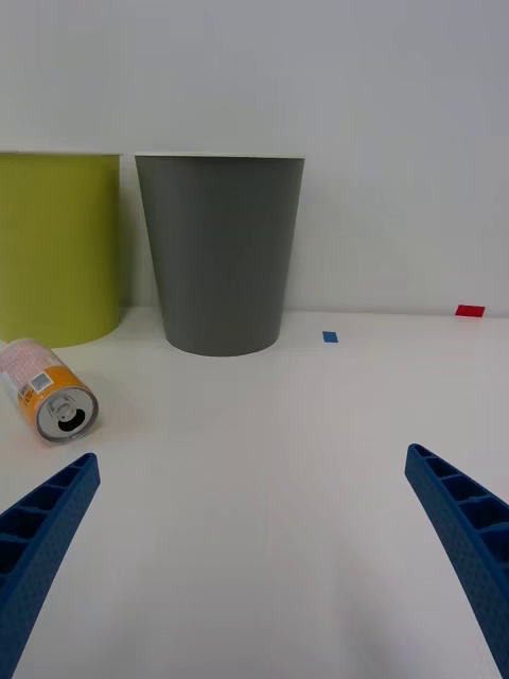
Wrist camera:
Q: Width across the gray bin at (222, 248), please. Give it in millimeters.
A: 163 millimeters.
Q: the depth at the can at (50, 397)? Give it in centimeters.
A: 33.0 centimeters.
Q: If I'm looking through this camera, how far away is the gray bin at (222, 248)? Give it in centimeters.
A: 44.9 centimeters.
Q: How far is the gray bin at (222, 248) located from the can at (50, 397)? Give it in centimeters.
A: 22.7 centimeters.
